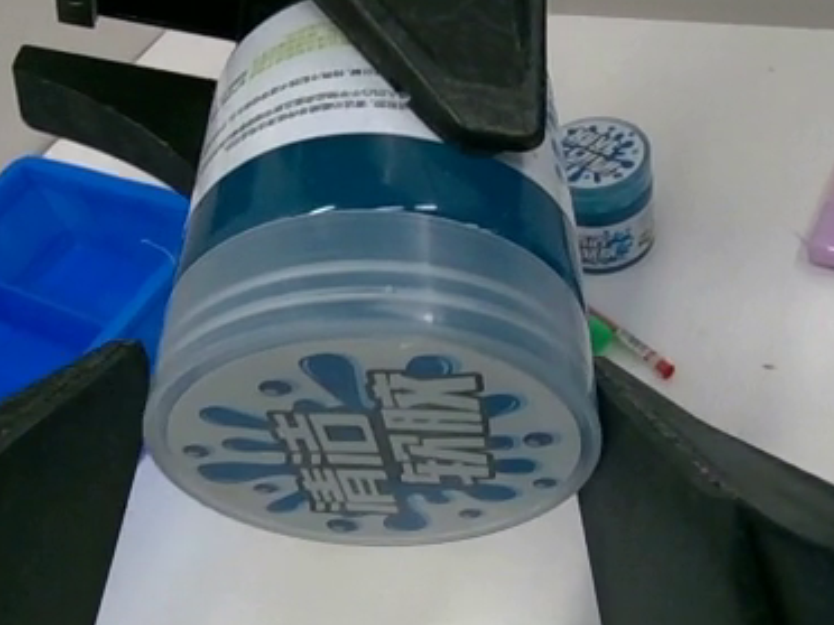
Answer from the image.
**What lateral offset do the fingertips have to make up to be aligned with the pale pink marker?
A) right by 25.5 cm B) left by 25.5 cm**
A)

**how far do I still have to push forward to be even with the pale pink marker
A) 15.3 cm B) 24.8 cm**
B)

